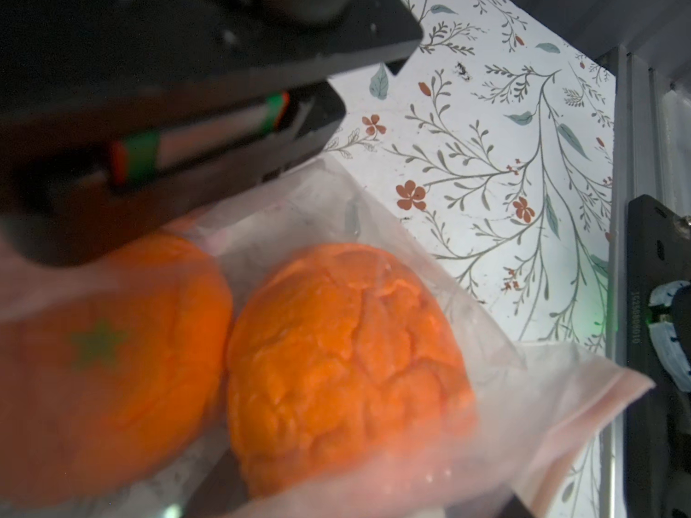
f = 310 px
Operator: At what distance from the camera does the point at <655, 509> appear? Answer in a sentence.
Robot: The point at <655, 509> sits about 0.138 m away.
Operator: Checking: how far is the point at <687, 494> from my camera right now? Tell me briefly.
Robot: Estimated at 0.143 m.
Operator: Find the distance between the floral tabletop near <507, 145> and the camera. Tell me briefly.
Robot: Estimated at 0.207 m.
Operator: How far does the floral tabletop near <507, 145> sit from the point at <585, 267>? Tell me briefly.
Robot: About 0.088 m.
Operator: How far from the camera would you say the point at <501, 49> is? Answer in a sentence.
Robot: It's 0.247 m away.
